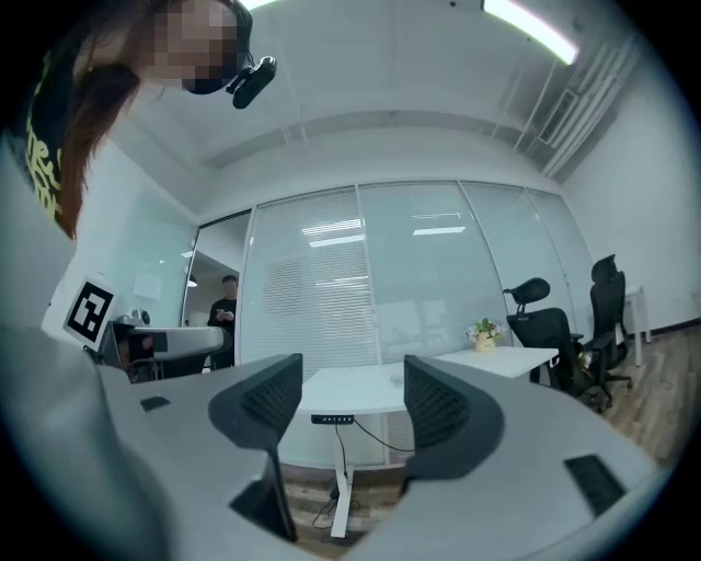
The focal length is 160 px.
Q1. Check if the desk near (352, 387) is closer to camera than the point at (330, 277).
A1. Yes.

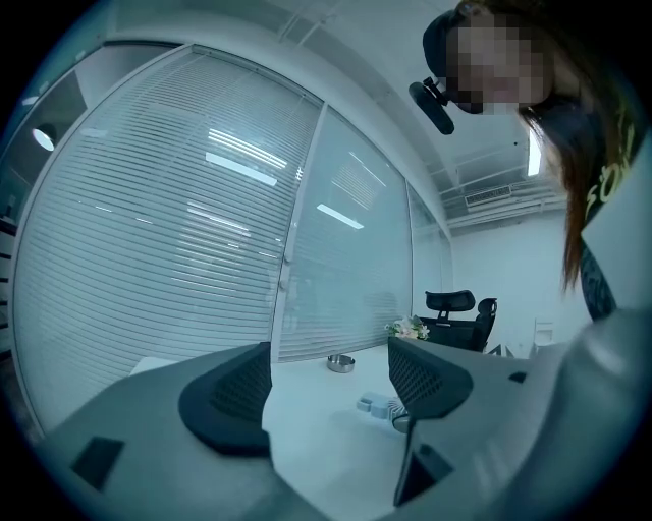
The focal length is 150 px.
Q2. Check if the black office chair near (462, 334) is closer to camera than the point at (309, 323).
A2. No.

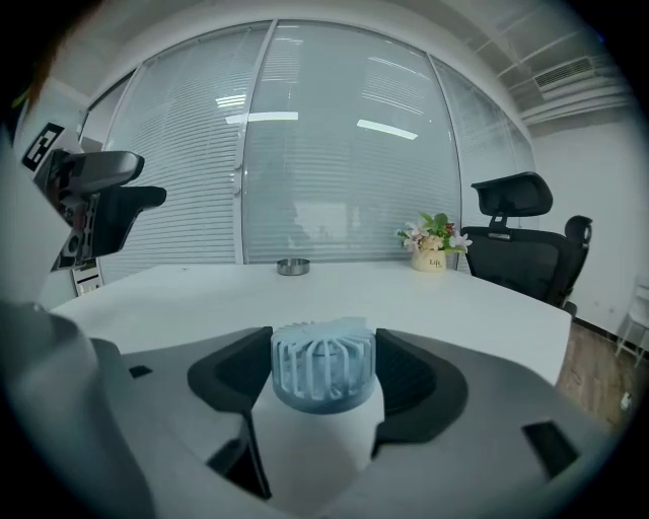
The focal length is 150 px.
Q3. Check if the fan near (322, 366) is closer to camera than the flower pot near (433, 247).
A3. Yes.

